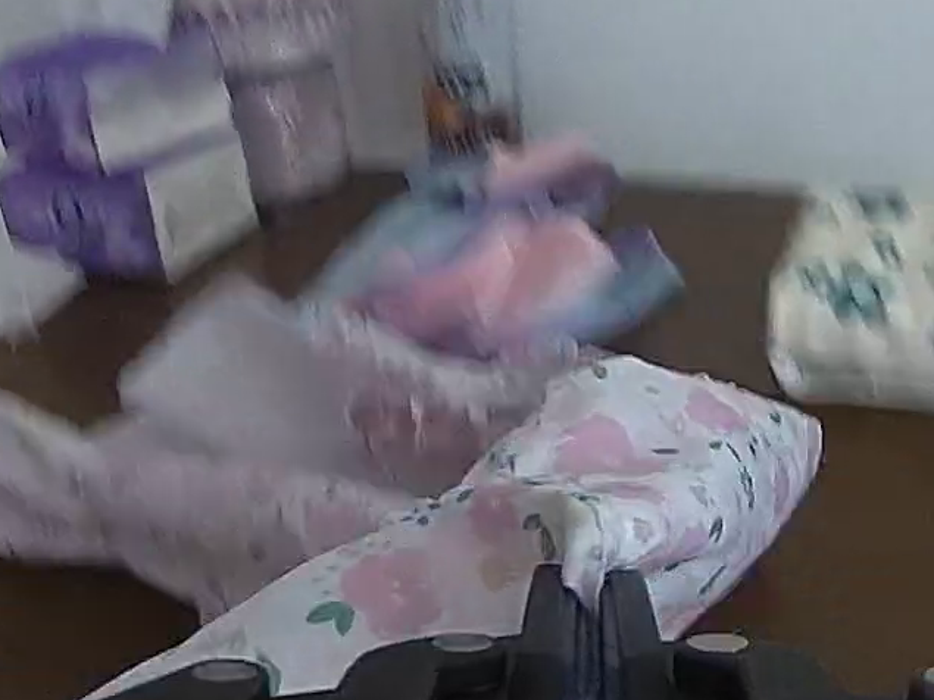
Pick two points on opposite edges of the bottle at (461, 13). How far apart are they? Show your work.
Real span ≈ 5.8 cm
Edges: (423, 16), (514, 11)
Span in pixels = √((514 − 423)² + (16 − 11)²) = 91 px
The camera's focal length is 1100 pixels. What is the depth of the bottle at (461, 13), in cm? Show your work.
Depth = focal length × real span / span in pixels = 1100 × 5.8 / 91 = 70.1 cm
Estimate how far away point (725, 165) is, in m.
0.729
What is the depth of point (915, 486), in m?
0.409
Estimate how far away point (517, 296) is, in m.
0.532
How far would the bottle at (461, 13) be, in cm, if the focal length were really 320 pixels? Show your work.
Depth = focal length × real span / span in pixels = 320 × 5.8 / 91 = 20.4 cm
